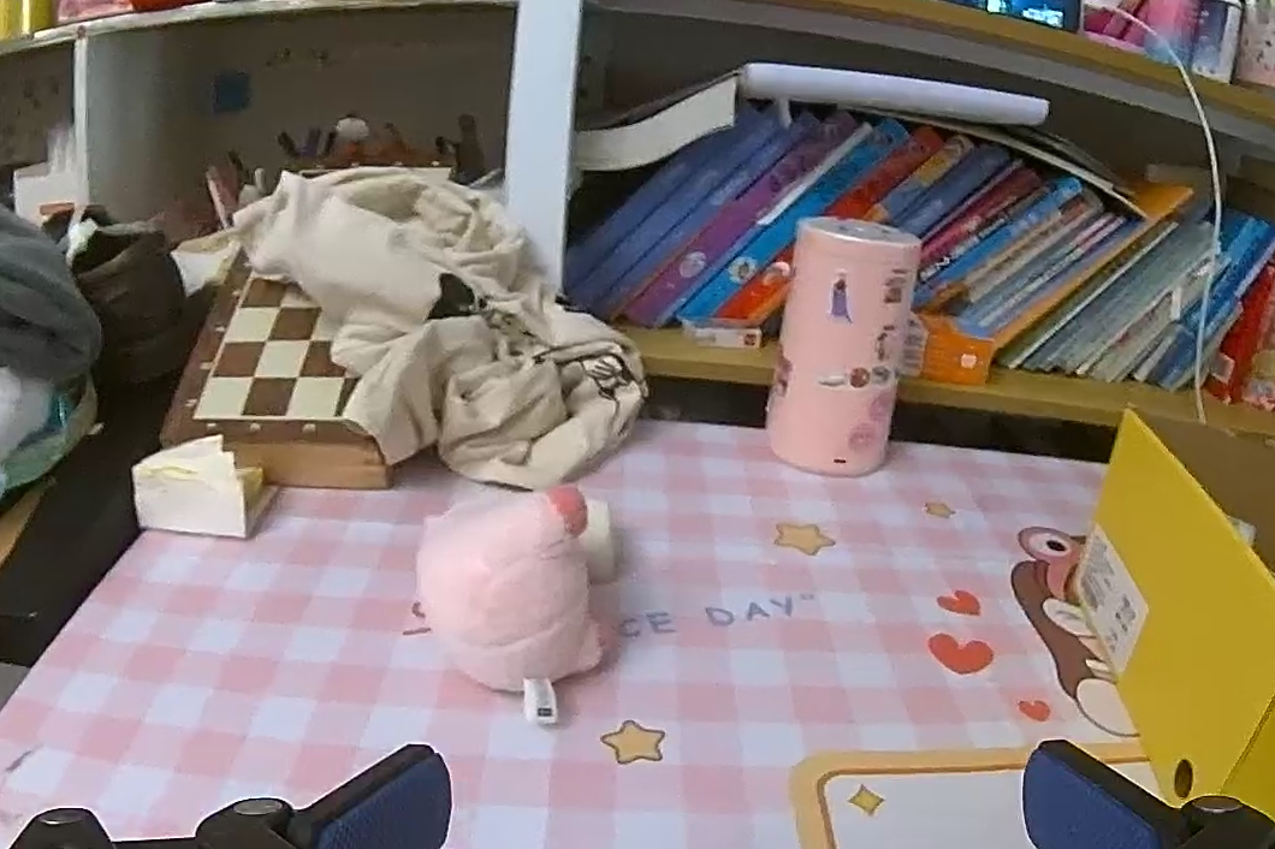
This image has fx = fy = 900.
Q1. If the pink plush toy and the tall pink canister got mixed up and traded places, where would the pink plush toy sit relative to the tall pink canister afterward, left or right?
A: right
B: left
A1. A

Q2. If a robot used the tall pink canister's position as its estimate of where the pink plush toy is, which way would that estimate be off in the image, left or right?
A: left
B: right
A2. B

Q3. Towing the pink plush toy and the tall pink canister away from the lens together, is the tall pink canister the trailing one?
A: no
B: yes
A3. A

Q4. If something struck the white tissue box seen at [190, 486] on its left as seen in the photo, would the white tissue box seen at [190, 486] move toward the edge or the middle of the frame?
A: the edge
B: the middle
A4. B

